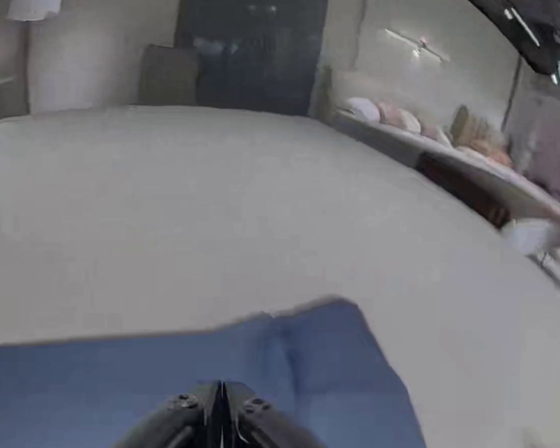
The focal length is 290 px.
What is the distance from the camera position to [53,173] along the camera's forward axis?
371 mm

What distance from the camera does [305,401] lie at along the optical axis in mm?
146

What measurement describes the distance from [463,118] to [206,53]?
3604 mm

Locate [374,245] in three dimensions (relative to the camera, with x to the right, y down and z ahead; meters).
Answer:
(0.121, 0.025, 0.357)

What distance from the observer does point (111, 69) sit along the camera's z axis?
6.720ft

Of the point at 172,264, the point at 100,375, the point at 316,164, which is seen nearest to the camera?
the point at 100,375

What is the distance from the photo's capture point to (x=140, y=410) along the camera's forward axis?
117mm

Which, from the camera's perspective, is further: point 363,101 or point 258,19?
point 363,101

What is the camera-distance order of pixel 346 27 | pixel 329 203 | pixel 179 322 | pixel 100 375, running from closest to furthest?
pixel 100 375 → pixel 179 322 → pixel 329 203 → pixel 346 27

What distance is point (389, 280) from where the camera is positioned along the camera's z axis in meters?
0.295

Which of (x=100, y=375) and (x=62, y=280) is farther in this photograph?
(x=62, y=280)

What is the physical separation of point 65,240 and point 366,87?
10.719 ft

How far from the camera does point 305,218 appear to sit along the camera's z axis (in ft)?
1.243

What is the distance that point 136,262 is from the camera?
234mm

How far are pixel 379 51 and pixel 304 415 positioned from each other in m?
3.677

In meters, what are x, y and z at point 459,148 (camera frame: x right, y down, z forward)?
(2.704, -1.184, 3.789)

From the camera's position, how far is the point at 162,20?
6.733ft

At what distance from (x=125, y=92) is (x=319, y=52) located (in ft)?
6.457

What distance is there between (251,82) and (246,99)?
0.590 feet

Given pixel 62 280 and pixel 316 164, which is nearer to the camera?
pixel 62 280

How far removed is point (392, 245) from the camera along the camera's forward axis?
1.210ft

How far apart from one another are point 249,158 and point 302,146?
24.7 cm

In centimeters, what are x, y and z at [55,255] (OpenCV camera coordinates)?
(-21.1, 2.3, 21.4)
